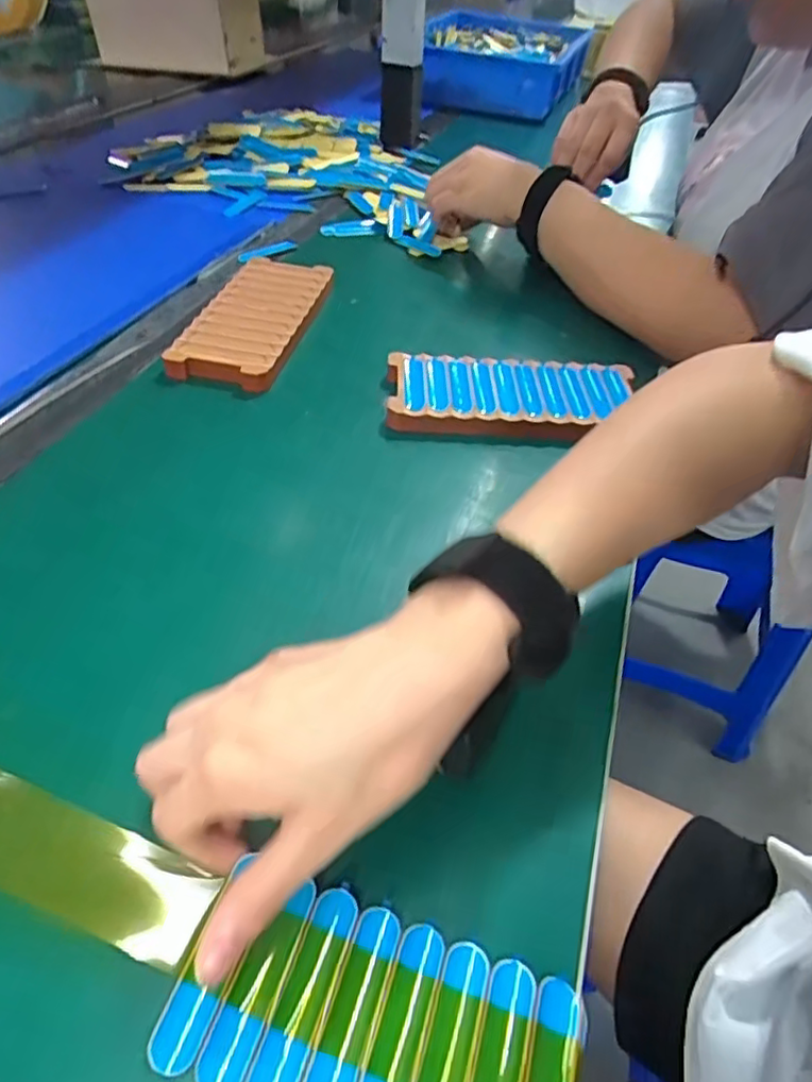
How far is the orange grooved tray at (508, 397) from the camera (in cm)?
44.9
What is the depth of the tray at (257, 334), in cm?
50.1
